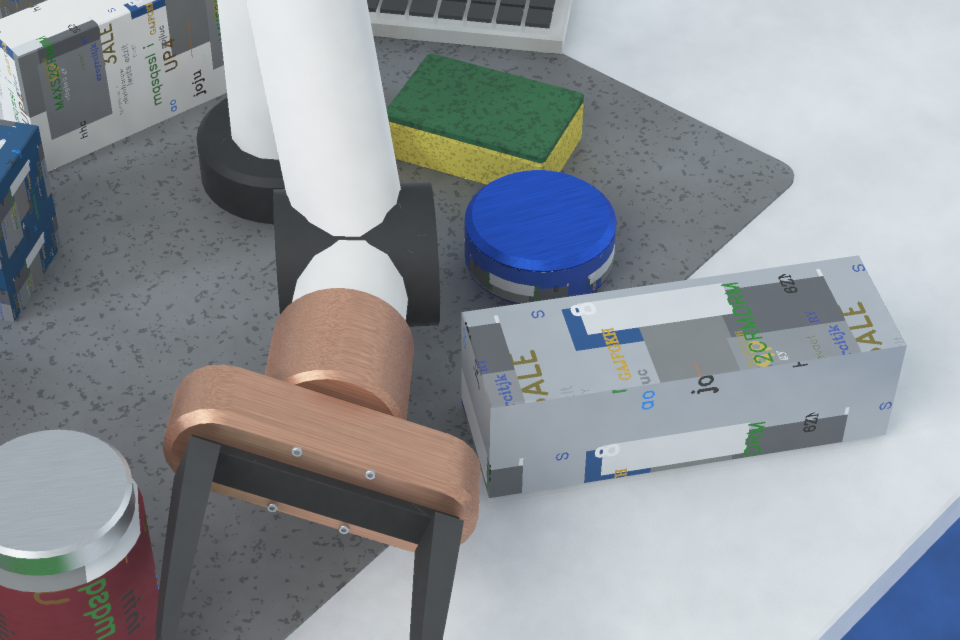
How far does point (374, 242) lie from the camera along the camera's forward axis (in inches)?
37.21

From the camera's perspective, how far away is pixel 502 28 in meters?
1.217

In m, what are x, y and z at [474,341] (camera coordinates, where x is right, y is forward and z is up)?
(-0.003, 0.936, -0.011)

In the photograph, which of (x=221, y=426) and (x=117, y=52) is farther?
(x=117, y=52)

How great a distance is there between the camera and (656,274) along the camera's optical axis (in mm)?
1071

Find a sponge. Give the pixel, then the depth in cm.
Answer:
(482, 121), 111.5 cm

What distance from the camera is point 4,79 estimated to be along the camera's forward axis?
1105 mm

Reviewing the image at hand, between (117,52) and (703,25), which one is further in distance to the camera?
(703,25)

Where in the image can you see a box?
[677,374]

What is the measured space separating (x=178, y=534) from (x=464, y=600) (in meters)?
0.183

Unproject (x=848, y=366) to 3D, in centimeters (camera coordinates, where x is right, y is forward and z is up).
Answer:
(18.3, 93.9, -2.3)

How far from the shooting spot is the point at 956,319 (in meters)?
1.051

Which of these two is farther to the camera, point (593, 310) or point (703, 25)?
point (703, 25)

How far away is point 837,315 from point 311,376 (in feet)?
0.904

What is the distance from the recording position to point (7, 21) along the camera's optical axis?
1.093m

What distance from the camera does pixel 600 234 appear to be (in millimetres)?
1043

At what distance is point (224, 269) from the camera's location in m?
1.071

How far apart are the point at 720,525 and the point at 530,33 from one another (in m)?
0.404

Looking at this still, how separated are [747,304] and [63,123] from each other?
428 millimetres
